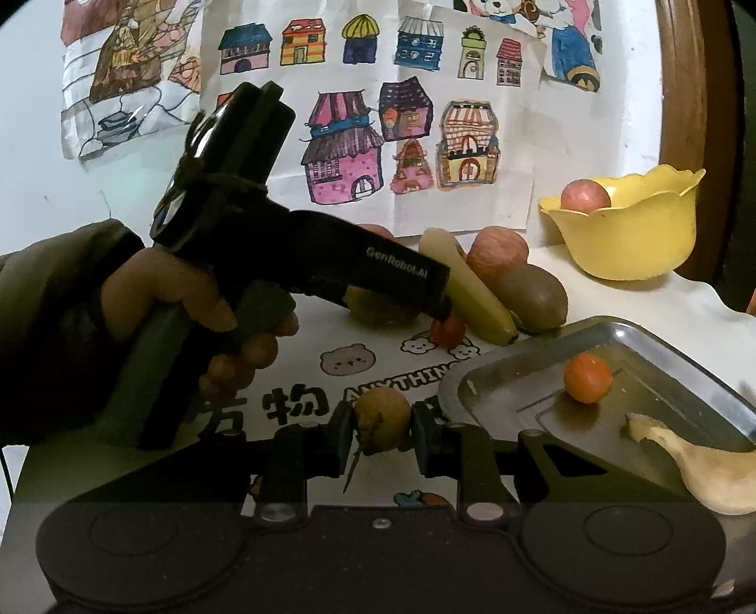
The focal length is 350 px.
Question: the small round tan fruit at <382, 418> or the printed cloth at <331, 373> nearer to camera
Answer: In this photo, of the small round tan fruit at <382, 418> and the printed cloth at <331, 373>, the one closer to the camera is the small round tan fruit.

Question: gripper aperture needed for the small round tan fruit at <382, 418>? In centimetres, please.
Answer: The real width of the small round tan fruit at <382, 418> is roughly 1.9 cm.

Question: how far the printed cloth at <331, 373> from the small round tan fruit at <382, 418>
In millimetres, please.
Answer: In the real scene, the printed cloth at <331, 373> and the small round tan fruit at <382, 418> are separated by 120 mm, point to point.

